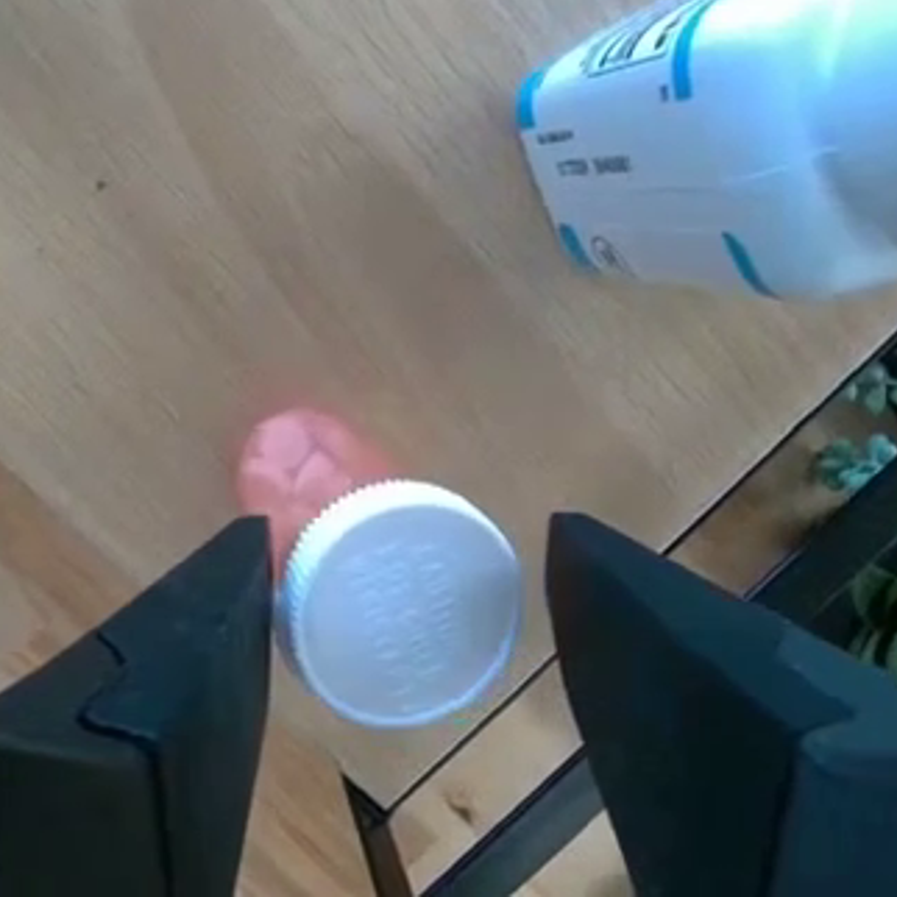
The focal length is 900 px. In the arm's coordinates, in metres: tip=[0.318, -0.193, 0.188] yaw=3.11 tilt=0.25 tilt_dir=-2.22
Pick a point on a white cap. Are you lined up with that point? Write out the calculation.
White cap: at (396, 605)
Spot straight below the gripper: (427, 550)
Gap right in the picture ~ -0.006 m
Gap up in the picture ~ -0.002 m
Picture right, in the arm's axes = (cos(yaw), sin(yaw)) = (cos(3.11), sin(3.11)) = (-1.000, 0.032)
Picture up, in the arm's axes = (-sin(yaw), cos(yaw)) = (-0.032, -1.000)
Move = gap right * picture right + gap up * picture up = -0.006 * (-1.000, 0.032) + (-0.002) * (-0.032, -1.000) = (0.006, 0.002) m
New position = tip + move = (0.318, -0.193) + (0.006, 0.002) = (0.324, -0.191) m
Length of the move = sqrt(0.006**2 + 0.002**2) = 0.006 m
Lined up (within 0.02 m)? 0.006 < 0.02, so yes
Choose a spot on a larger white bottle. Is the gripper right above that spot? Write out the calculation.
Larger white bottle: at (851, 104)
Spot straight below the gripper: (427, 550)
Gap right in the picture ~ 0.034 m
Gap up in the picture ~ 0.049 m
Picture right, in the arm's axes = (cos(yaw), sin(yaw)) = (cos(3.11), sin(3.11)) = (-1.000, 0.032)
Picture up, in the arm's axes = (-sin(yaw), cos(yaw)) = (-0.032, -1.000)
Move = gap right * picture right + gap up * picture up = 0.034 * (-1.000, 0.032) + 0.049 * (-0.032, -1.000) = (-0.036, -0.048) m
New position = tip + move = (0.318, -0.193) + (-0.036, -0.048) = (0.282, -0.241) m
Length of the move = sqrt((-0.036)**2 + (-0.048)**2) = 0.060 m
Lined up (within 0.02 m)? 0.060 >= 0.02, so no
